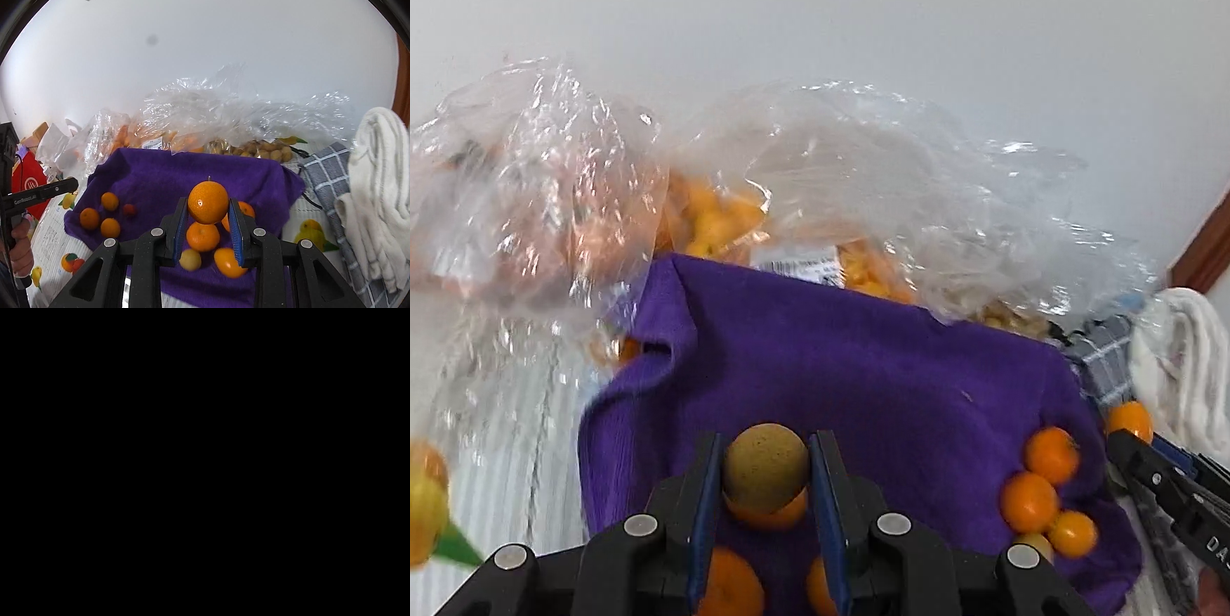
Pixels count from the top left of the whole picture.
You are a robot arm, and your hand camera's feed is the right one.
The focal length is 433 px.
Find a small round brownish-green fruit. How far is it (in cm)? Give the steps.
Position in the image: (765, 467)
Edge pixels: (765, 422), (765, 515)
Apparent size = 515 - 422 = 93 px
Physical size ≈ 2.6 cm
Depth = focal length × physical size / apparent size = 433 × 2.6 / 93 = 12.1 cm
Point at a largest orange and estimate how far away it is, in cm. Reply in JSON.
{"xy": [721, 599], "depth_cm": 13.3}
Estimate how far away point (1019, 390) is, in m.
0.290
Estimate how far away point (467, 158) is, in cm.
17.2
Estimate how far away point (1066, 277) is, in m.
0.275
